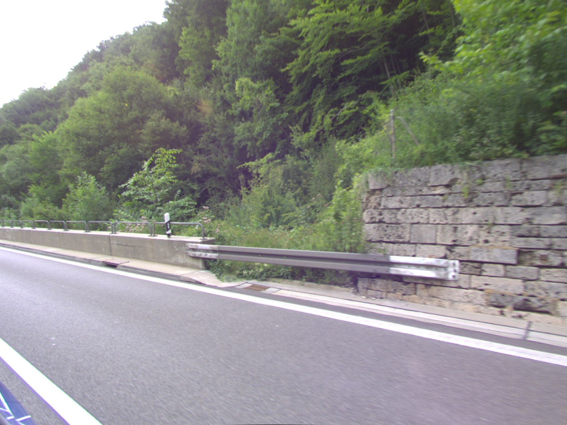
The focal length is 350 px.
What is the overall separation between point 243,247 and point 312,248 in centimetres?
269

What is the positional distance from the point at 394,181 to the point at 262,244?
378 cm

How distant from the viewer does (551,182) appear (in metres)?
4.97

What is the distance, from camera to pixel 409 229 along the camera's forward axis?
6090 mm

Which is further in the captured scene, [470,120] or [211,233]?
[211,233]

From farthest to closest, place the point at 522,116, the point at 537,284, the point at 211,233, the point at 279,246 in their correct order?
1. the point at 211,233
2. the point at 279,246
3. the point at 522,116
4. the point at 537,284

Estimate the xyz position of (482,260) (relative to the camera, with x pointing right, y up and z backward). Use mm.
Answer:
(2925, -690, -5284)

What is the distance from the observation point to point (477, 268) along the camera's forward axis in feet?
17.3

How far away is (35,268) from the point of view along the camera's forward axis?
33.9ft

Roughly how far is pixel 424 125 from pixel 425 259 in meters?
2.62

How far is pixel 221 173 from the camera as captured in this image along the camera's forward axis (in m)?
22.7

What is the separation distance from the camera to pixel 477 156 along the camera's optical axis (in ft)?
19.8

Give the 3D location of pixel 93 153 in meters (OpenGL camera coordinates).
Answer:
(-14.61, 4.42, -26.74)

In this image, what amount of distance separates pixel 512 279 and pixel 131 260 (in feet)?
31.5

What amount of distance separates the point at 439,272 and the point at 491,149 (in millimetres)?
2071

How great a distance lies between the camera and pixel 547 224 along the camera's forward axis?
193 inches

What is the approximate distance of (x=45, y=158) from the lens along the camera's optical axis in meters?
36.2

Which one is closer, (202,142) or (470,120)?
(470,120)

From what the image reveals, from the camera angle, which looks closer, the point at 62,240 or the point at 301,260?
the point at 301,260

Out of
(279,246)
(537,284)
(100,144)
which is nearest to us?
(537,284)

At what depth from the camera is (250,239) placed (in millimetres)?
9102

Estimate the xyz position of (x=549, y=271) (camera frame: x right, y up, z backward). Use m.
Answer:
(3.48, -0.76, -4.71)

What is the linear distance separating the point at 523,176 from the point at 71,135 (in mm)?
29753
